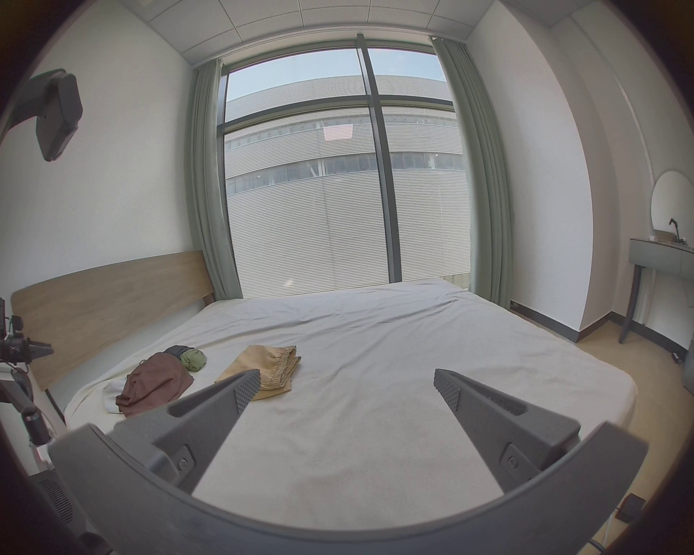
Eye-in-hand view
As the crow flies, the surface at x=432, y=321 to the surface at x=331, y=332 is 451 mm.
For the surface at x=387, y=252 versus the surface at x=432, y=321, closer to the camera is the surface at x=432, y=321.
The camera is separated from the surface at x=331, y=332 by 802 mm.
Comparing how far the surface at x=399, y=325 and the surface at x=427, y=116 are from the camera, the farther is the surface at x=427, y=116.
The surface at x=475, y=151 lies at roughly 1177 mm from the camera.
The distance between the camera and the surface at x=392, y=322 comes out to 821 mm.
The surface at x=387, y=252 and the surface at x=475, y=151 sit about 1169 mm from each other.
